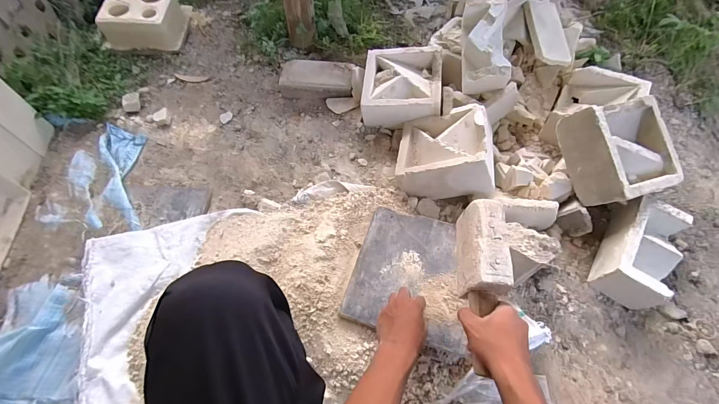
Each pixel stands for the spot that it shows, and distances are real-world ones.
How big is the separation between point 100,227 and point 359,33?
0.856 m

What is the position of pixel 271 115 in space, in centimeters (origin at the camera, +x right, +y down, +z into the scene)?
(-25.2, -24.8, 97.2)

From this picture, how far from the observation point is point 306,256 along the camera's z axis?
681 millimetres

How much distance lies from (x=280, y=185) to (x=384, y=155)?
0.911 ft

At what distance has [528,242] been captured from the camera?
668 millimetres

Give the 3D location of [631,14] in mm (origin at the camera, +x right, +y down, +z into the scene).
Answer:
(854, -588, 1065)

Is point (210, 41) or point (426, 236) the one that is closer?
point (426, 236)

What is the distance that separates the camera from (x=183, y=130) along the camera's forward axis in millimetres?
961

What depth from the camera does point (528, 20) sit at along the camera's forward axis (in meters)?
0.934

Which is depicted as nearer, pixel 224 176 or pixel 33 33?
pixel 224 176

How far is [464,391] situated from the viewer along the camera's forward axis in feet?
1.957

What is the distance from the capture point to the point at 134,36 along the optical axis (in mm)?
1116

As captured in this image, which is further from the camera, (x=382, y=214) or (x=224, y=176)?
(x=224, y=176)

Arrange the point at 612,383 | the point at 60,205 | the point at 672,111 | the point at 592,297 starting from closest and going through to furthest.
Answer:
1. the point at 612,383
2. the point at 592,297
3. the point at 60,205
4. the point at 672,111

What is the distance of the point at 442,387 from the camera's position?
0.601 metres

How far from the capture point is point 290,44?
1112 mm

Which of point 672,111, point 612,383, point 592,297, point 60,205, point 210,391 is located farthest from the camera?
point 672,111

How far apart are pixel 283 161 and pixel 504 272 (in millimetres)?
613

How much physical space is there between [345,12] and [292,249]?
79.2 centimetres

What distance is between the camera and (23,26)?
971 mm

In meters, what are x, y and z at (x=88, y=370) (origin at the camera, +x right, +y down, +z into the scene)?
(-0.495, 0.307, 0.619)

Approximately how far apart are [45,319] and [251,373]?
62.4 centimetres

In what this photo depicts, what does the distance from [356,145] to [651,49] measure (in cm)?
97.5
